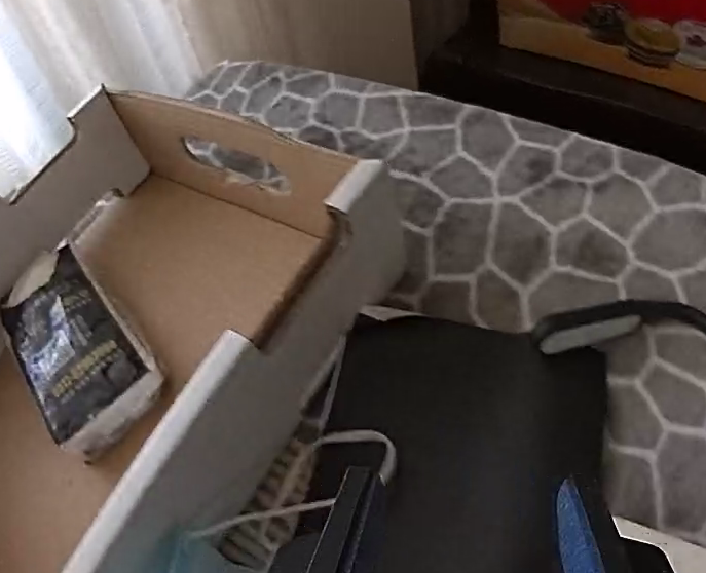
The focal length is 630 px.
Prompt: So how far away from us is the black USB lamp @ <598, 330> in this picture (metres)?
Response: I'd say 0.221 m.

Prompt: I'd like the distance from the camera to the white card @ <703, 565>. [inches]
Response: Around 6.5 in.

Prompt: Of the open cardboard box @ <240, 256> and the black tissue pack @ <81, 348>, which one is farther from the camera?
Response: The open cardboard box, it's more distant.

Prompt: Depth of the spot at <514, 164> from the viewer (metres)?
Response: The depth is 0.292 m.

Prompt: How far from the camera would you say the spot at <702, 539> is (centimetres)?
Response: The camera is 18.1 cm from the spot at <702, 539>.

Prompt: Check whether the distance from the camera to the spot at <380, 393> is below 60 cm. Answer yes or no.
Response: Yes.

